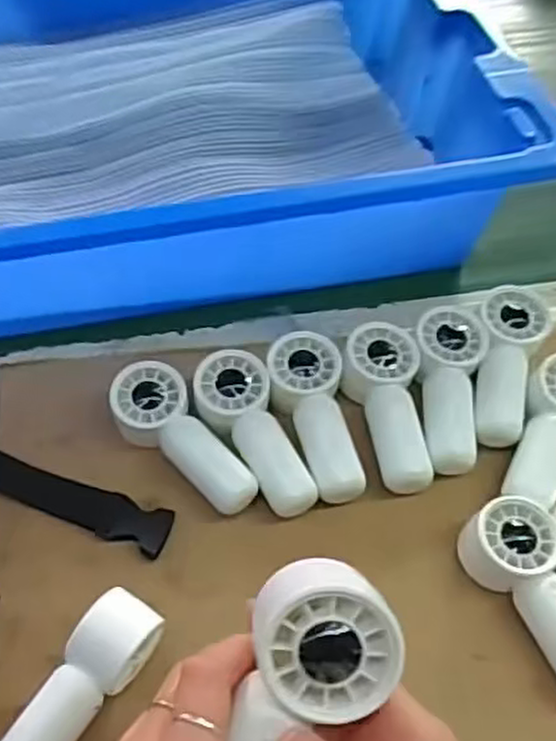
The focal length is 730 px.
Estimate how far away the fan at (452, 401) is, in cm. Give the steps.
Edges: (451, 306), (451, 476)
True size: about 10.9 cm
Apparent size = 476 - 306 = 170 px
Distance from the camera = focal length * true size / apparent size = 730 * 10.9 / 170 = 46.8 cm
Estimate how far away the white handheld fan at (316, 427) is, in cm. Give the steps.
Edges: (298, 330), (333, 504)
True size: about 11.2 cm
Apparent size = sqrt((333 - 298)^2 + (504 - 330)^2) = 177 px
Distance from the camera = focal length * true size / apparent size = 730 * 11.2 / 177 = 46.2 cm
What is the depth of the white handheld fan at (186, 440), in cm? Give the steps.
Edges: (126, 366), (232, 515)
True size: about 11.5 cm
Apparent size = sqrt((232 - 126)^2 + (515 - 366)^2) = 183 px
Distance from the camera = focal length * true size / apparent size = 730 * 11.5 / 183 = 45.9 cm
